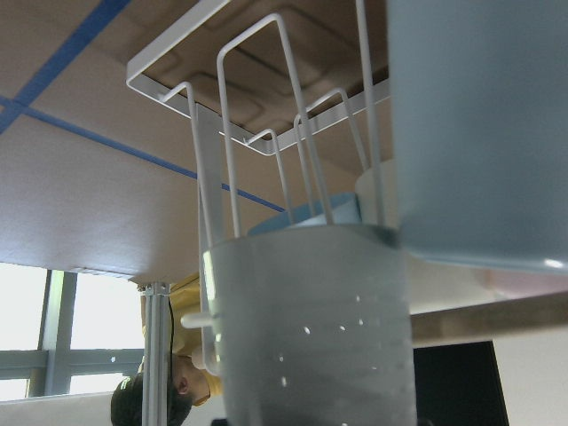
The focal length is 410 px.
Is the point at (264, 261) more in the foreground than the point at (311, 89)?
yes
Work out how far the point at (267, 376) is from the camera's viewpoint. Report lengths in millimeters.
approx. 109 mm
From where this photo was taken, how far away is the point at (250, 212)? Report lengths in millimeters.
approx. 491 mm
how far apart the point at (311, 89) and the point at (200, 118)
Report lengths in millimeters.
approx. 79 mm
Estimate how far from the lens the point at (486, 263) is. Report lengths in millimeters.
approx. 93 mm
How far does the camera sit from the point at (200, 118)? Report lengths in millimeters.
approx. 285 mm
